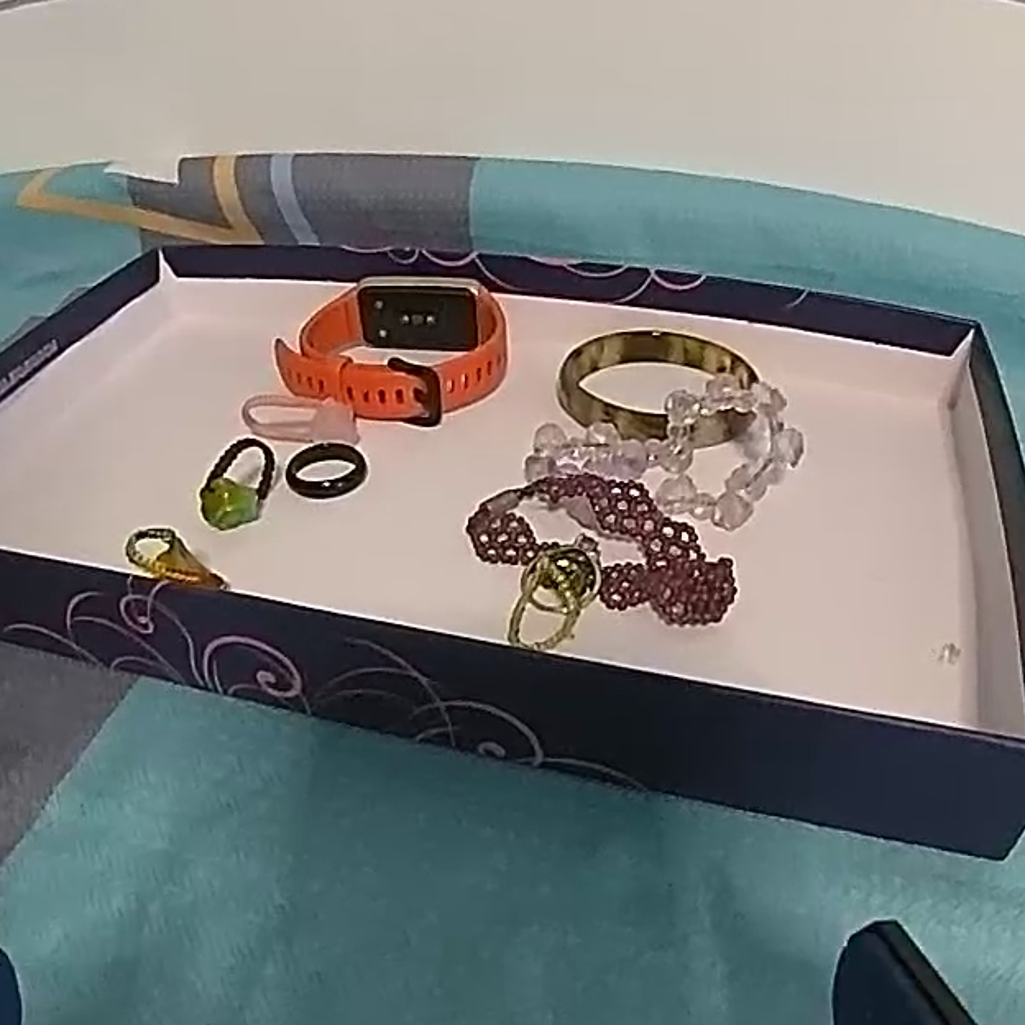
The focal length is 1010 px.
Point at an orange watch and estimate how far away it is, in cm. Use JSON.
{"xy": [447, 316], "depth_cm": 31.8}
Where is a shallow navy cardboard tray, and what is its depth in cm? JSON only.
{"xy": [886, 776], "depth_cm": 16.3}
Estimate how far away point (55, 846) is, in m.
0.190
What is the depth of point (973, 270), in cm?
30.9
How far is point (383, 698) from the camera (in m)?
0.197
